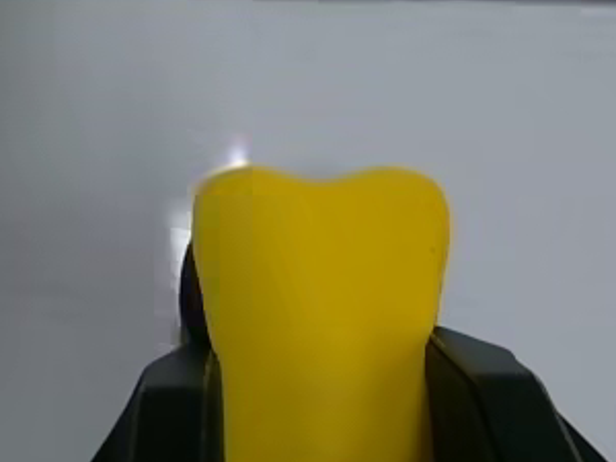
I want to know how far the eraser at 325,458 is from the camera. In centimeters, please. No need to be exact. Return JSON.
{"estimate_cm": 9}
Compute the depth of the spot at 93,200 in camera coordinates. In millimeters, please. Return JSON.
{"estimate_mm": 121}
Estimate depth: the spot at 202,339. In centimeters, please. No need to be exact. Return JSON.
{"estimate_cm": 10}
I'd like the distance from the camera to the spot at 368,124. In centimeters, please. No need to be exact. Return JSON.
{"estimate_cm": 14}
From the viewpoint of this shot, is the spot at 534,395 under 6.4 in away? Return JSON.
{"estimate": true}
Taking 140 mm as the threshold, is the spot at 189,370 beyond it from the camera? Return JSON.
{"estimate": false}
